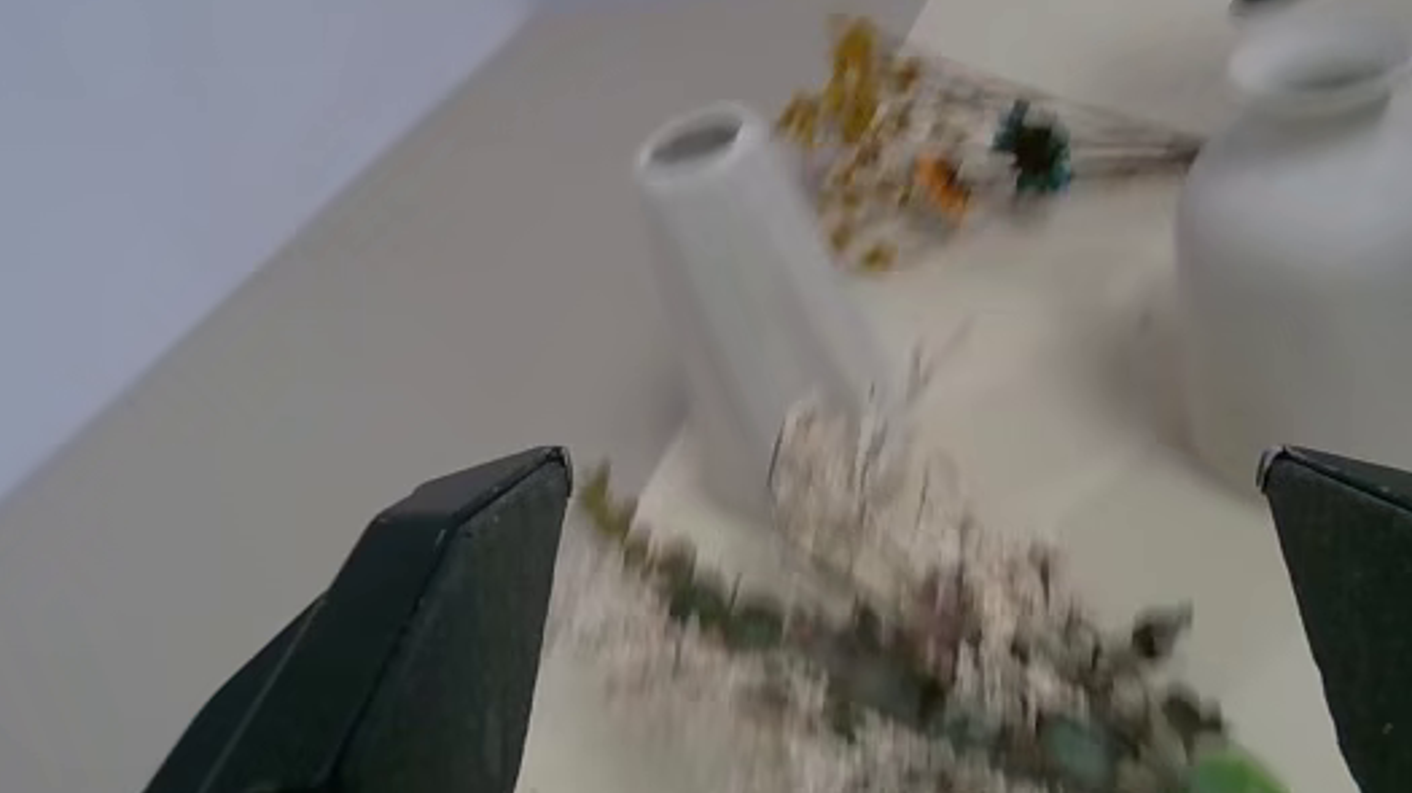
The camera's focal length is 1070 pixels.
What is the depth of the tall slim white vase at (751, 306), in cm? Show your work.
Actual size ~ 5.7 cm
Endpoints: (673, 324), (844, 286)
Size in pixels = sqrt((844 - 673)**2 + (324 - 286)**2) = 175 px
Distance = focal length * actual size / size in pixels = 1070 * 5.7 / 175 = 34.9 cm
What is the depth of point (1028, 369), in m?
0.415
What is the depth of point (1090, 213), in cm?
47.8
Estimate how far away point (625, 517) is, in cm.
30.5
